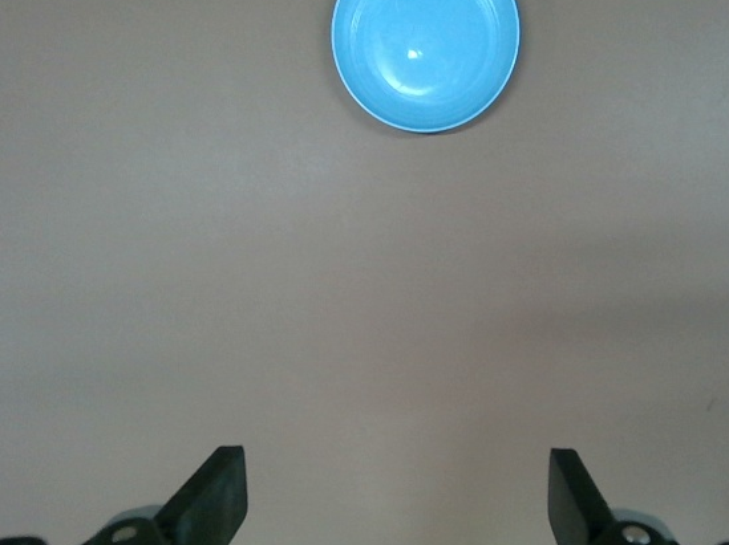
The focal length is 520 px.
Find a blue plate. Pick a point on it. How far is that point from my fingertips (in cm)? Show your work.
Where the fingertips would meet: at (396, 477), depth ≈ 16.4 cm
Blue plate: at (422, 28), depth ≈ 56.0 cm
Ahead = object depth − fingertip depth = 56.0 − 16.4 = 39.6 cm
Right of the fingertips ≈ 0.4 cm
Down from the fingertips ≈ -34.1 cm
Total distance = √(ahead² + right² + down²) = √(39.6² + 0.4² + (-34.1)²) = 52.3 cm
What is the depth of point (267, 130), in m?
0.587
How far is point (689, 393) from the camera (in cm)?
63.0
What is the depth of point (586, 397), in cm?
63.4
